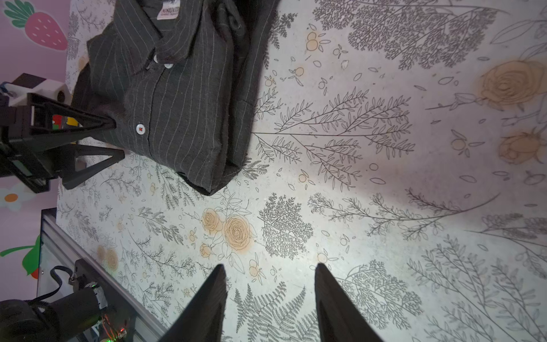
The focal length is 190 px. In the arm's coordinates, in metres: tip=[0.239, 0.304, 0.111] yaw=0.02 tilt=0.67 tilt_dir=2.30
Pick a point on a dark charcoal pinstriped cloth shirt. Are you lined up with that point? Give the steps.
Dark charcoal pinstriped cloth shirt: at (169, 75)
Where the gripper would land if lowered vertically: (316, 225)
Error right in the picture ≈ -0.158 m
Error up in the picture ≈ 0.152 m
Picture right, in the arm's axes = (cos(yaw), sin(yaw)) = (cos(0.02), sin(0.02)) = (1.000, 0.020)
Picture up, in the arm's axes = (-sin(yaw), cos(yaw)) = (-0.020, 1.000)
Move = error right × picture right + error up × picture up = -0.158 × (1.000, 0.020) + 0.152 × (-0.020, 1.000) = (-0.161, 0.149) m
Goal = tip + move = (0.239, 0.304) + (-0.161, 0.149) = (0.078, 0.453) m
Length of the move = √((-0.161)² + 0.149²) = 0.219 m
Lined up (within 0.02 m)? 0.219 ≥ 0.02, so no
